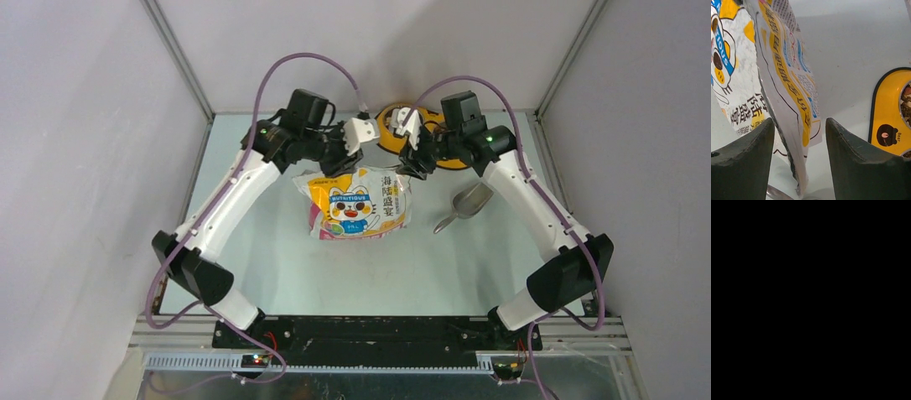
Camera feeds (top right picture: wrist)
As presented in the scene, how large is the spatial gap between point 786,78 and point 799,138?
62 mm

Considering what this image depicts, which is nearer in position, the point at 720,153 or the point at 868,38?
the point at 720,153

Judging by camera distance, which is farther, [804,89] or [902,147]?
[902,147]

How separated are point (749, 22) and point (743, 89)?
0.269 feet

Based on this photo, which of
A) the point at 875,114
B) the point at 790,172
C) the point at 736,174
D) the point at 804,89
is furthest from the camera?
the point at 875,114

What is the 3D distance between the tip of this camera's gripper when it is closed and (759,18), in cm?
9.5

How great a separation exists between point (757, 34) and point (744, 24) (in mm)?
20

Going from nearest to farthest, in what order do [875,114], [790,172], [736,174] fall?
[736,174], [790,172], [875,114]

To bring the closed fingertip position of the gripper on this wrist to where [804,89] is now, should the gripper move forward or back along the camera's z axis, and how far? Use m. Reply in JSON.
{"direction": "forward", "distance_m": 0.063}

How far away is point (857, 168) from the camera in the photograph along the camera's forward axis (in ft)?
0.215

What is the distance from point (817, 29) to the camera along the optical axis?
0.451m

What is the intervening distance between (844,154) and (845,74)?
1.275ft

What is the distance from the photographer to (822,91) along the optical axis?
1.431ft

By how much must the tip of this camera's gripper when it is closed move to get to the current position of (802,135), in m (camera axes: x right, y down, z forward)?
(0.002, 0.014, 0.012)

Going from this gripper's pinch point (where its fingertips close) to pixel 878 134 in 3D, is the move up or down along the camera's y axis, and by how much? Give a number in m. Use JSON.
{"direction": "down", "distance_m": 0.063}

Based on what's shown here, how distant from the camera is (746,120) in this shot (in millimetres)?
217

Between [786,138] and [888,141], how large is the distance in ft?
1.158

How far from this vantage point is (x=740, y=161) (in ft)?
0.222

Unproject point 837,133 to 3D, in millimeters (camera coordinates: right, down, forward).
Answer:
(15, 20, 107)

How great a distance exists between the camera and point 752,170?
0.082 meters

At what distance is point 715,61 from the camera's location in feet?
0.706

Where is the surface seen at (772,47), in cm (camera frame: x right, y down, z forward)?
(-3.8, -5.1, 17.2)

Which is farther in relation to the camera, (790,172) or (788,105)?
(790,172)

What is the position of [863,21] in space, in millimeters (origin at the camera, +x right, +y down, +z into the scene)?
(139, -208, 485)

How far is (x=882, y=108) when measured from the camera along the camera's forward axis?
446 mm

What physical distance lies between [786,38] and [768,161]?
164 mm

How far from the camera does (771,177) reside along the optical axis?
386 mm
